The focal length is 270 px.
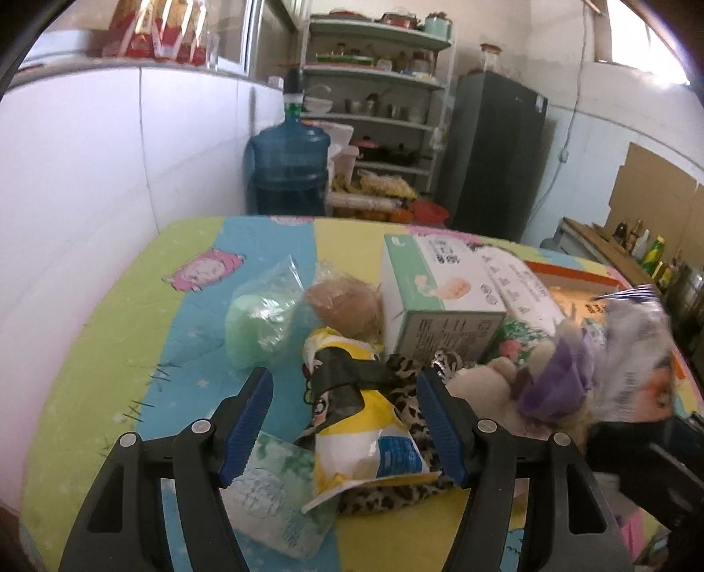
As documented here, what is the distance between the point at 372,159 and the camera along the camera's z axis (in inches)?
68.56

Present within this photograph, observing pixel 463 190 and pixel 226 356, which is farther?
pixel 463 190

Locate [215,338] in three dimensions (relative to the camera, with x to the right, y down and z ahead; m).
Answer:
(-0.102, 0.029, 0.192)

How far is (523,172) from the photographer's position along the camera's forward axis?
1.551 metres

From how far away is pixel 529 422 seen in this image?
0.379 feet

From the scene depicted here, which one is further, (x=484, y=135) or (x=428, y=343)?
(x=484, y=135)

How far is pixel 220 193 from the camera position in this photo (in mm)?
587

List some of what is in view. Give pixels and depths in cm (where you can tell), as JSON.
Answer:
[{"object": "leopard-print cloth", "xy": [400, 496], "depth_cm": 11.1}, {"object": "white-green carton", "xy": [440, 299], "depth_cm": 14.7}, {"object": "brown plush", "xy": [343, 304], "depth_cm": 18.8}, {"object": "blue water jug", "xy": [291, 172]}, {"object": "white tissue pack", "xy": [273, 497], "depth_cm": 9.2}]

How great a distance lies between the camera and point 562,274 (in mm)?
286

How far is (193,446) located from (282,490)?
56 millimetres

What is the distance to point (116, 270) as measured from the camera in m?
0.247

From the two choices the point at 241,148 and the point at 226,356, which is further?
the point at 241,148

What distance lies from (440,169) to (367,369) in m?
2.249

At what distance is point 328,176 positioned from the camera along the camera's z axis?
0.890 metres

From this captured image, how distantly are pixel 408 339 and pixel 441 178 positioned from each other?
2.201 meters

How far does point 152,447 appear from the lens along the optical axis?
0.197 ft

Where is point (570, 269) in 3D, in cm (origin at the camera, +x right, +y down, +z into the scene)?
(30.9, -4.4, 28.2)

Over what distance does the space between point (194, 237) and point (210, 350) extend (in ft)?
0.661
